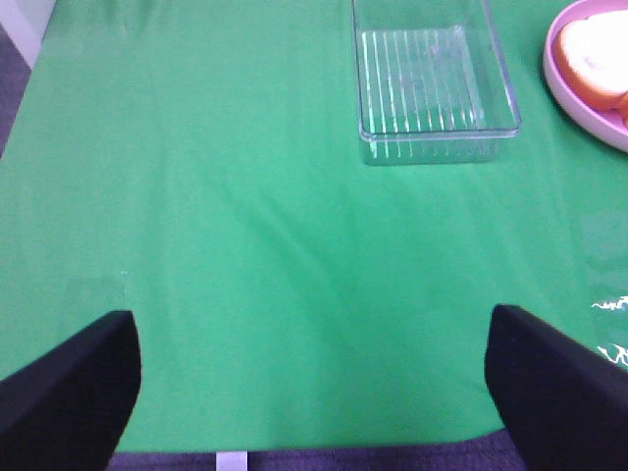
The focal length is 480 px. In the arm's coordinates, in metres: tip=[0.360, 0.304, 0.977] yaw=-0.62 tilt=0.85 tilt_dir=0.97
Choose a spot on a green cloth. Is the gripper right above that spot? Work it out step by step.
Green cloth: pixel (312, 289)
Where the gripper would land: (310, 424)
Error right in the image: about 0.001 m
Error up in the image: about 0.098 m
Image right, in the arm's axes = (cos(yaw), sin(yaw)) = (cos(-0.62), sin(-0.62)) = (0.814, -0.581)
Image up, in the arm's axes = (-sin(yaw), cos(yaw)) = (0.581, 0.814)
Move = error right * image right + error up * image up = 0.001 * (0.814, -0.581) + 0.098 * (0.581, 0.814) = (0.058, 0.079) m
Goal = tip + move = (0.360, 0.304) + (0.058, 0.079) = (0.418, 0.383) m
Distance to move = sqrt(0.058^2 + 0.079^2) = 0.098 m
Lined up (within 0.02 m)? 0.098 >= 0.02, so no
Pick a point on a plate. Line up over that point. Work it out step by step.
Plate: pixel (604, 125)
Where the gripper would land: (310, 424)
Error right in the image: about 0.258 m
Error up in the image: about 0.242 m
Image right, in the arm's axes = (cos(yaw), sin(yaw)) = (cos(-0.62), sin(-0.62)) = (0.814, -0.581)
Image up, in the arm's axes = (-sin(yaw), cos(yaw)) = (0.581, 0.814)
Move = error right * image right + error up * image up = 0.258 * (0.814, -0.581) + 0.242 * (0.581, 0.814) = (0.351, 0.047) m
Goal = tip + move = (0.360, 0.304) + (0.351, 0.047) = (0.711, 0.351) m
Distance to move = sqrt(0.351^2 + 0.047^2) = 0.354 m
Lined up to begin with (within 0.02 m)? 0.354 >= 0.02, so no
